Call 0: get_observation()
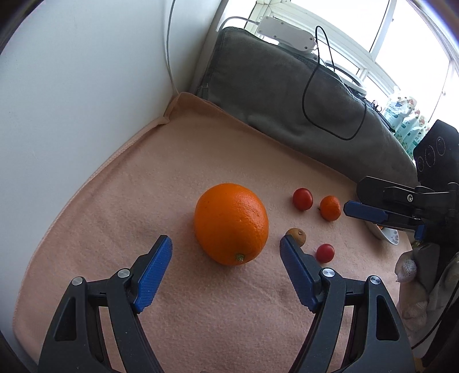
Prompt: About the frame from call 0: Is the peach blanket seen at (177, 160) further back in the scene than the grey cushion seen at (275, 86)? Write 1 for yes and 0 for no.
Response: 0

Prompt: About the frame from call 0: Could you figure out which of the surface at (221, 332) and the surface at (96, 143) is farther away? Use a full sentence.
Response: Comparing the surface at (96, 143) and the surface at (221, 332), the more distant object is the surface at (96, 143).

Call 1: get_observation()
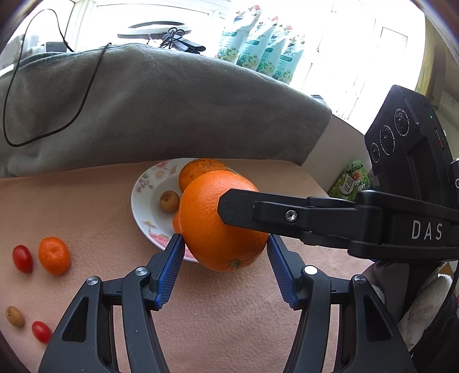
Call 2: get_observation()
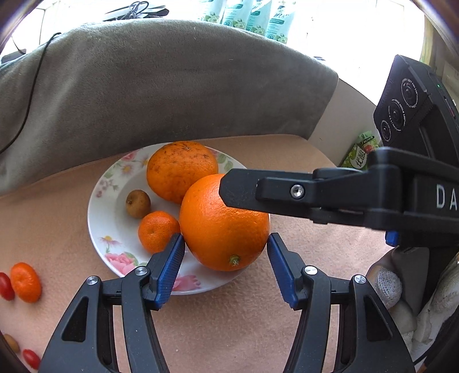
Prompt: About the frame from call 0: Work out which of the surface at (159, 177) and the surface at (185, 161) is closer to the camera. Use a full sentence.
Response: Looking at the surface at (159, 177) and the surface at (185, 161), the camera sits closer to the surface at (159, 177).

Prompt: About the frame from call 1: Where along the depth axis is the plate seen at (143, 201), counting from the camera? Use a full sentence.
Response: The estimated depth of the plate seen at (143, 201) from the camera is 7.8 inches.

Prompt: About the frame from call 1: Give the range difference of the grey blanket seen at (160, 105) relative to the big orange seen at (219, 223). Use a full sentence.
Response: The distance from the camera to the grey blanket seen at (160, 105) exceeds that to the big orange seen at (219, 223) by 4.2 inches.

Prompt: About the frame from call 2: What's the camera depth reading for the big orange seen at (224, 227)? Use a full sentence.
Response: Along the camera's viewing axis, the big orange seen at (224, 227) is 3.8 inches out.

